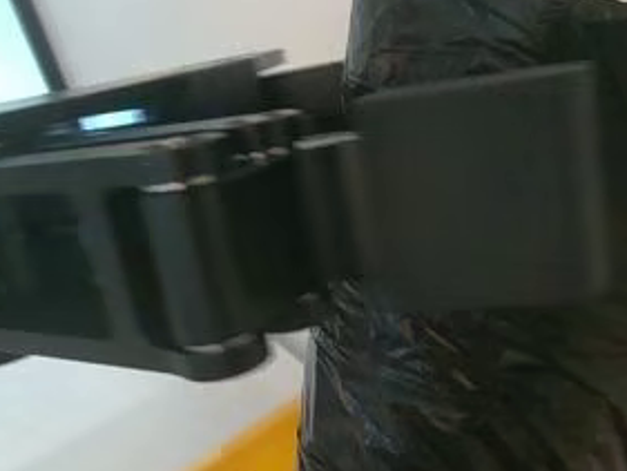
the spot at (346, 454) distance to camera = 12.0 centimeters
range to the spot at (603, 85) = 8.5 centimeters
sensor-to-spot at (172, 18) distance = 56.9 centimeters
Euclidean distance the spot at (346, 454) to the spot at (603, 85) = 6.2 centimeters
camera-to-spot at (244, 1) distance = 46.9 centimeters
extra camera distance the spot at (262, 376) compared to the spot at (541, 425) = 52.0 centimeters
camera range to the spot at (157, 380) = 66.0 centimeters
